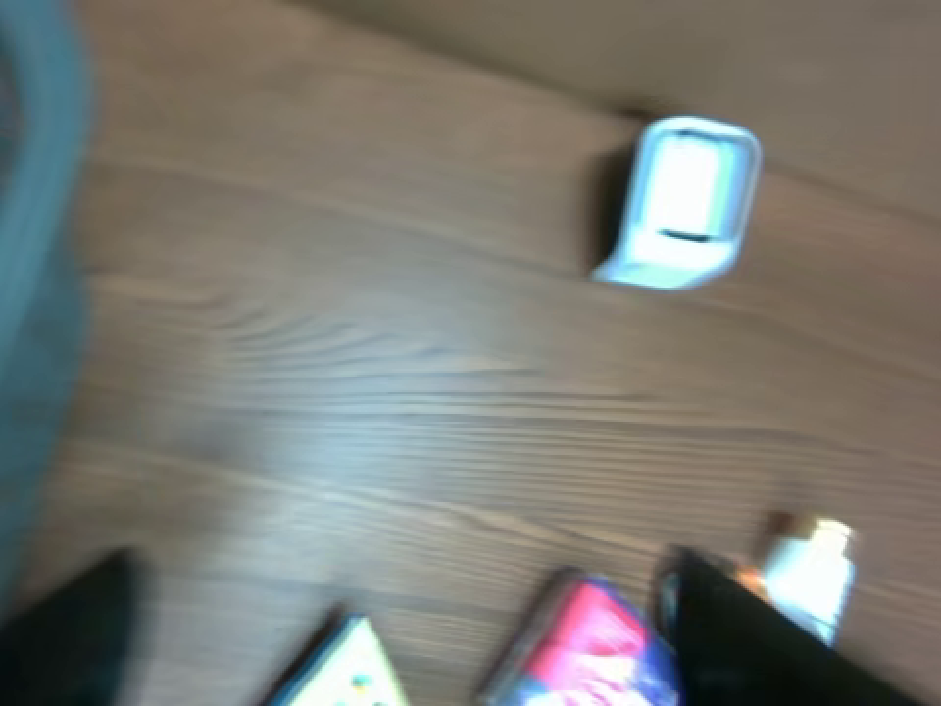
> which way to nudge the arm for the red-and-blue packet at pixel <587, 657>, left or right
Right
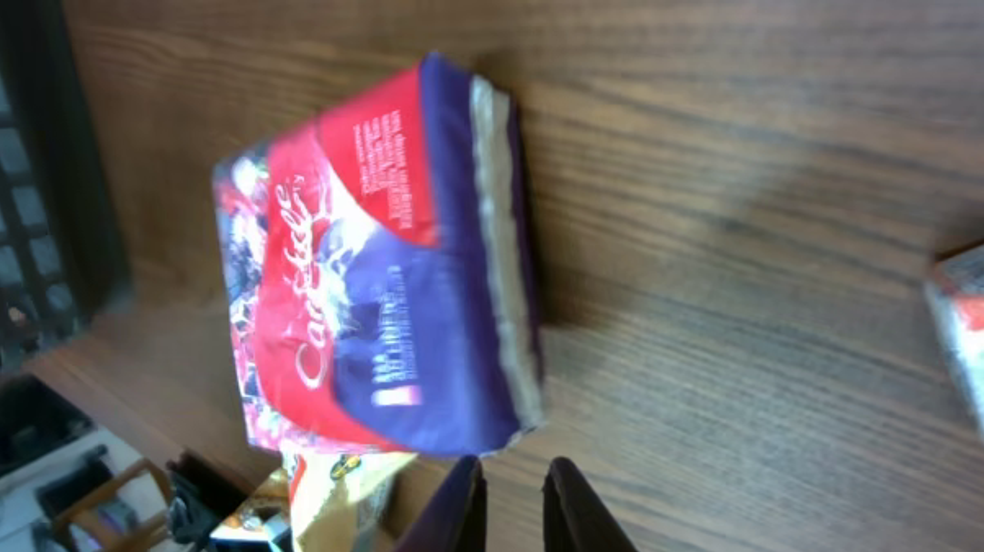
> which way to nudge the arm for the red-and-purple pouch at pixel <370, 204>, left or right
Left
